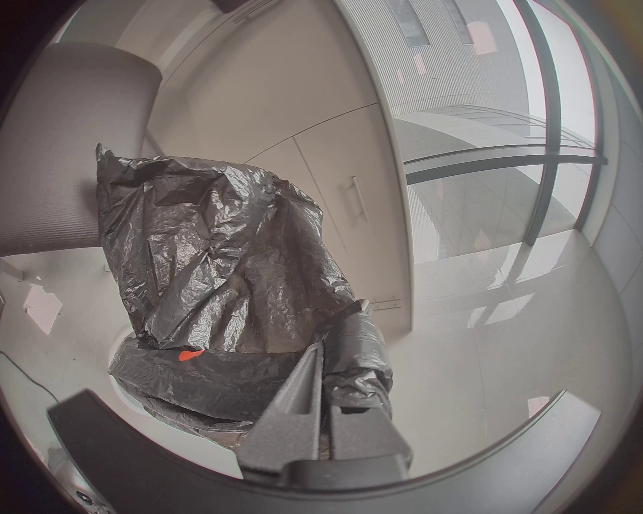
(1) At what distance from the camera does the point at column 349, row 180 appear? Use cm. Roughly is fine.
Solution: around 44 cm
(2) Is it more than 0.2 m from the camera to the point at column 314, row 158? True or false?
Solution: true
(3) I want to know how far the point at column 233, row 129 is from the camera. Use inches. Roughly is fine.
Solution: around 15 in
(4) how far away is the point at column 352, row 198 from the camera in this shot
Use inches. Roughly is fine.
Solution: around 19 in
